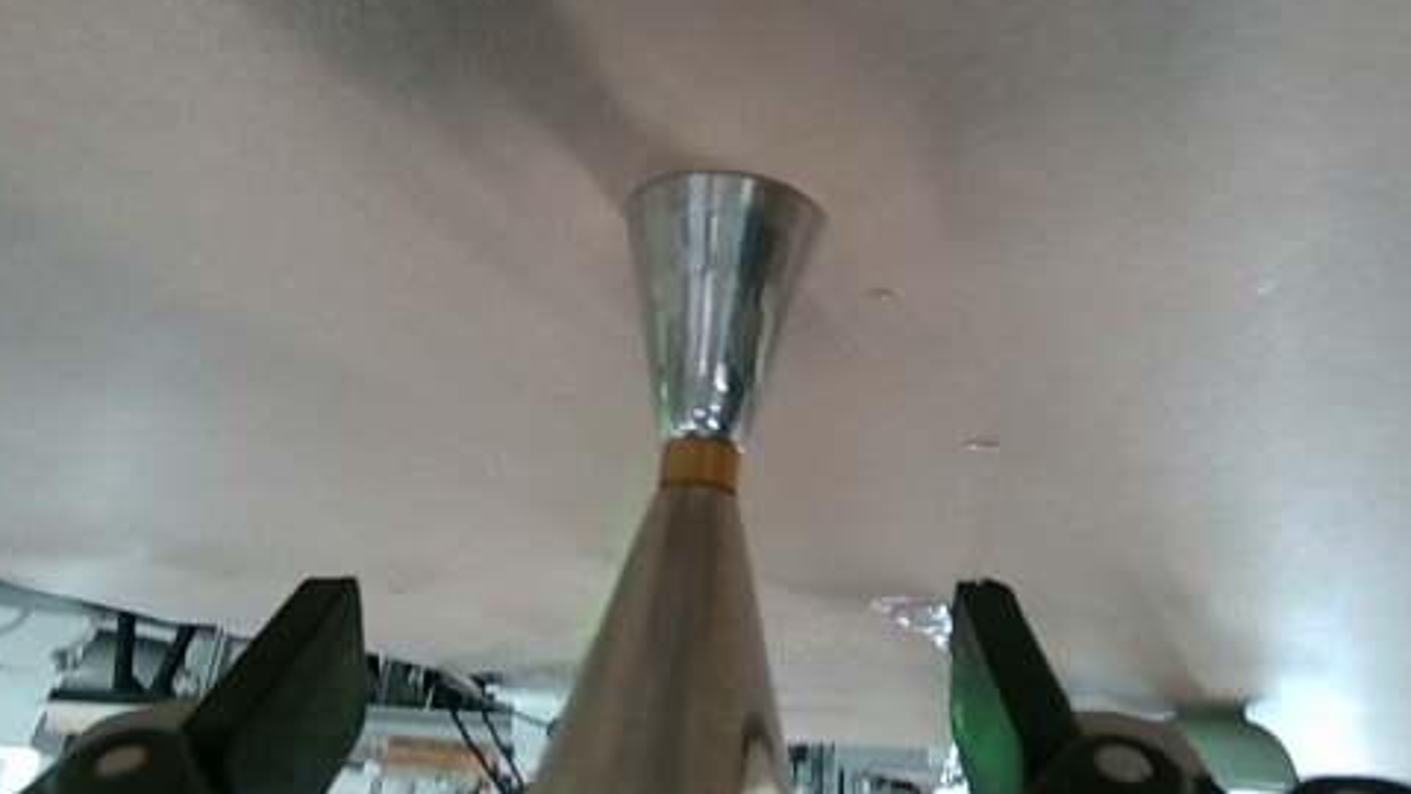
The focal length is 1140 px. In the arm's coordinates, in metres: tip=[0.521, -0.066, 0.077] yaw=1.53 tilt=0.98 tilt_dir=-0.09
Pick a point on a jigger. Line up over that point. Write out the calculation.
Jigger: pixel (698, 510)
Spot straight below the gripper: (655, 661)
Error right in the image: about 0.004 m
Error up in the image: about -0.020 m, after correcting for the viewing angle (in raw pixels, the point is above the landing spot)
Image right, in the arm's axes = (cos(yaw), sin(yaw)) = (cos(1.53), sin(1.53)) = (0.041, 0.999)
Image up, in the arm's axes = (-sin(yaw), cos(yaw)) = (-0.999, 0.041)
Move = error right * image right + error up * image up = 0.004 * (0.041, 0.999) + (-0.020) * (-0.999, 0.041) = (0.020, 0.003) m
Goal = tip + move = (0.521, -0.066) + (0.020, 0.003) = (0.541, -0.063) m
Length of the move = sqrt(0.020^2 + 0.003^2) = 0.02022 m
Lined up before moving (within 0.02 m)? 0.02022 >= 0.02, so no
